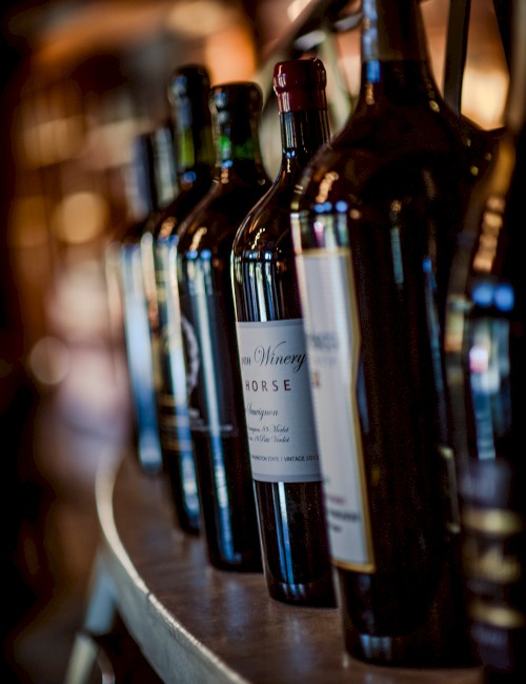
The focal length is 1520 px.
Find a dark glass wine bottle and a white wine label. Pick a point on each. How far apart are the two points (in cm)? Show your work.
Dark glass wine bottle: pixel (283, 358), depth: about 79.3 cm
White wine label: pixel (338, 400), depth: about 71.3 cm
Gap in the image plane: about 3.1 cm
Depth gap = 79.3 - 71.3 = 8.0 cm
Total distance = sqrt(gap in the image plane^2 + depth gap^2) = sqrt(3.1^2 + 8.0^2) = 8.6 cm
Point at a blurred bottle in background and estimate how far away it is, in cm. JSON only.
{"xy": [166, 285], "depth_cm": 110.7}
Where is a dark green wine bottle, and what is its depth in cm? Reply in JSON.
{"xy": [219, 330], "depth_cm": 90.5}
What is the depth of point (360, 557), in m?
0.71
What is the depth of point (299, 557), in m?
0.82
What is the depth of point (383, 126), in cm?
72.1
